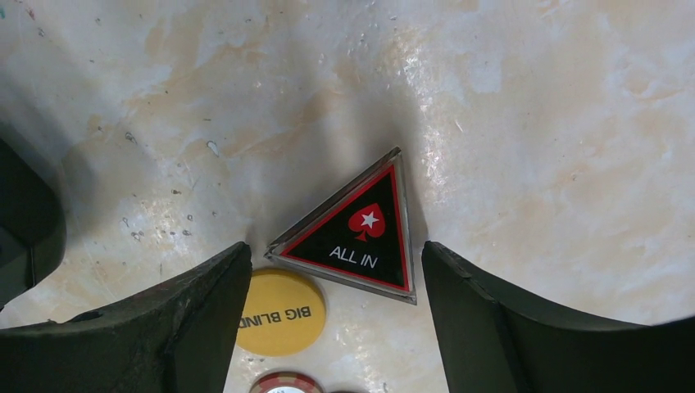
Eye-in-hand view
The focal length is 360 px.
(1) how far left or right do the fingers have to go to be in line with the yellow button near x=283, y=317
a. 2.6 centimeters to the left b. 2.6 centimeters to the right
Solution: a
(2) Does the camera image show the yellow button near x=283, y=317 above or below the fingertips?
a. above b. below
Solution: b
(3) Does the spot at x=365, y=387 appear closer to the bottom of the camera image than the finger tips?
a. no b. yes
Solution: b
